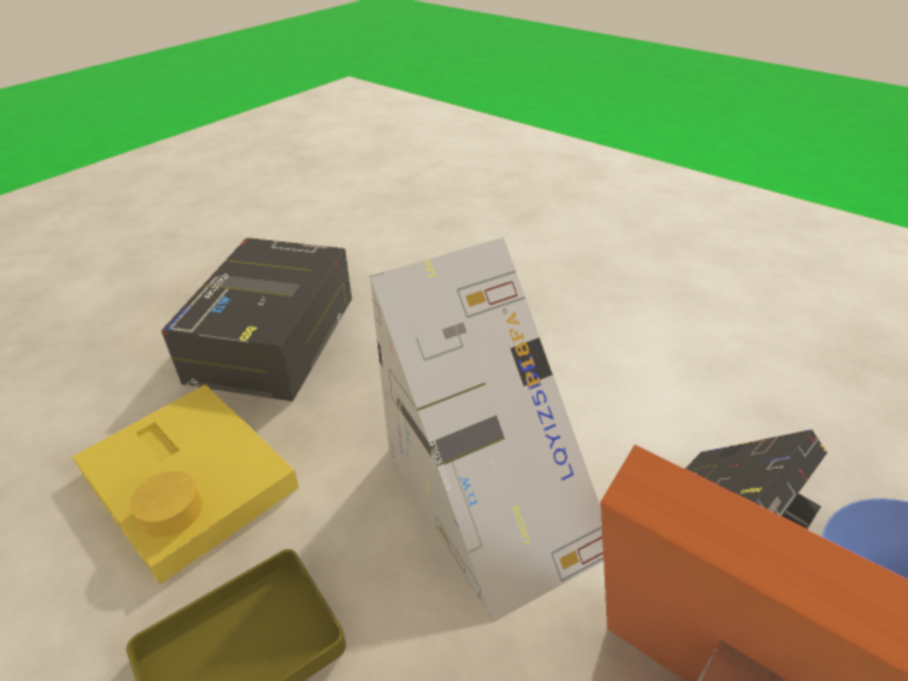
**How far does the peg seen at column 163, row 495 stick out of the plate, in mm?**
16

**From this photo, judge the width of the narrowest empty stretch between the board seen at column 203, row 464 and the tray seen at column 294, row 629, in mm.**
31

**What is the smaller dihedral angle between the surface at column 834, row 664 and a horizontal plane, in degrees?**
71

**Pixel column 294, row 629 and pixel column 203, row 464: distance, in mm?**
128

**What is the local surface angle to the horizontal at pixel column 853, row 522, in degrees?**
60

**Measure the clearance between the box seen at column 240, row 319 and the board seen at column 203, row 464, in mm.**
12

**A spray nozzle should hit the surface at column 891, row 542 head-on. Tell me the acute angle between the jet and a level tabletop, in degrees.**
34

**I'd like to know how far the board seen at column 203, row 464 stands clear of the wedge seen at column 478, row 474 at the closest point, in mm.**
66

